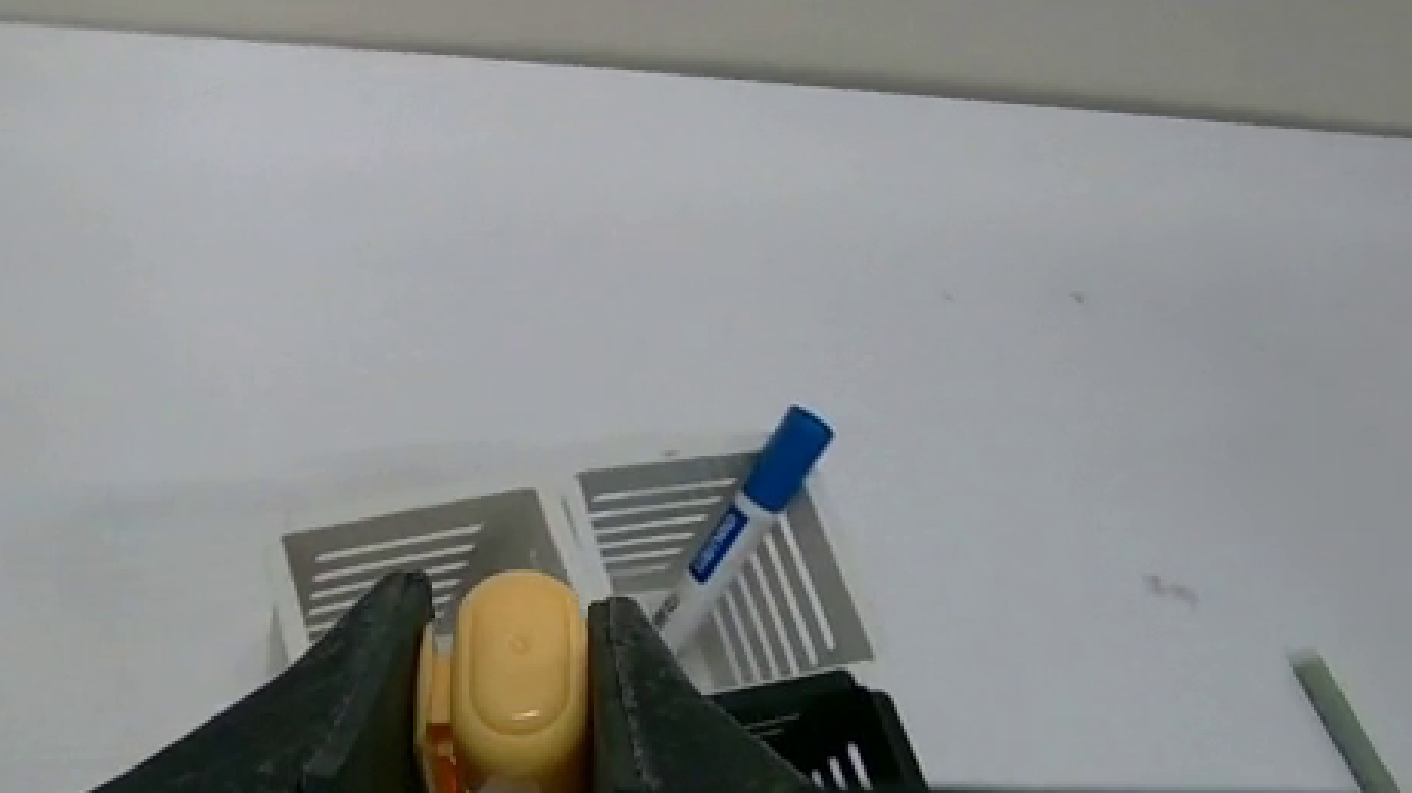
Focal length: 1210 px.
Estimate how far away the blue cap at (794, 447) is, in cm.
37.1
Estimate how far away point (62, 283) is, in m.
0.473
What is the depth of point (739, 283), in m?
0.567
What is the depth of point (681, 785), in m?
0.085
